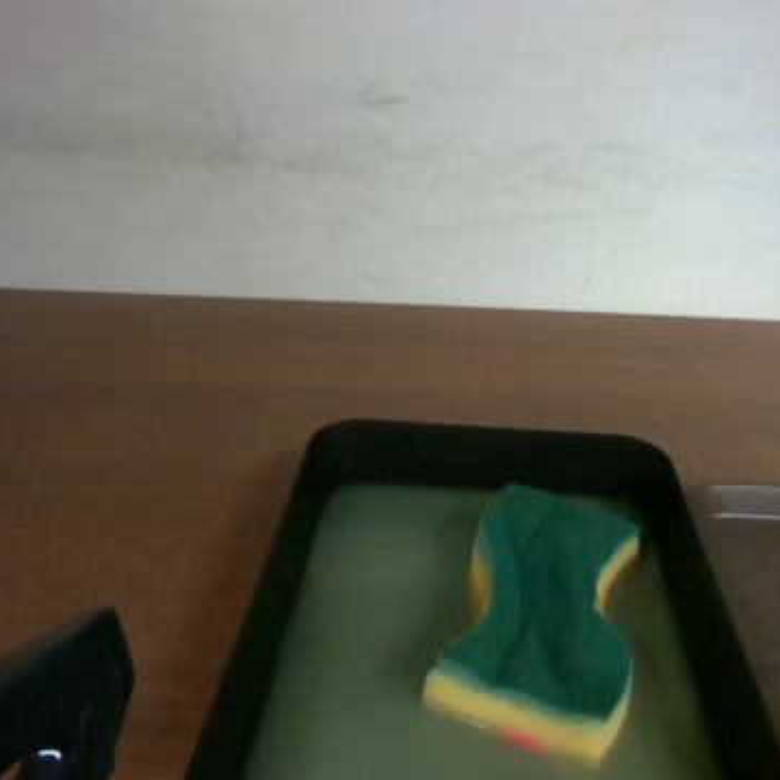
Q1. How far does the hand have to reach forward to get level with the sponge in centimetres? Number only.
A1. 11.4

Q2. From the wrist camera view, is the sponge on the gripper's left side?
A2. No.

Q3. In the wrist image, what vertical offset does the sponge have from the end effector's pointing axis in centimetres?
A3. down 13.4

